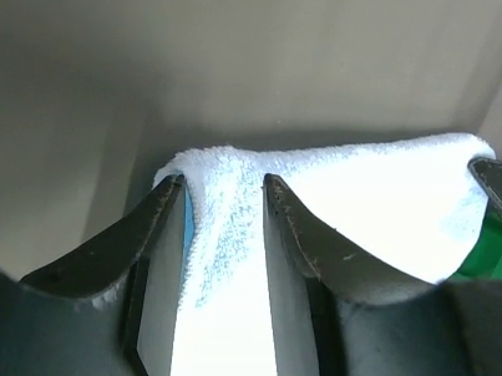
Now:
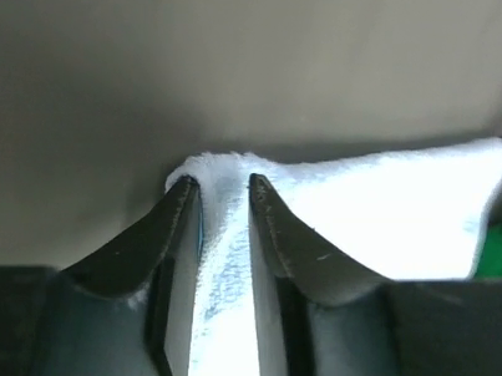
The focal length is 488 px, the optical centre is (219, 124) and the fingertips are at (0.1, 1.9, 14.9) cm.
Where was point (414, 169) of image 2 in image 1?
[391, 162]
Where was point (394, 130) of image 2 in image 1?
[364, 119]
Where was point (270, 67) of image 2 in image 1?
[246, 57]
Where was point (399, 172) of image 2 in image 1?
[376, 164]
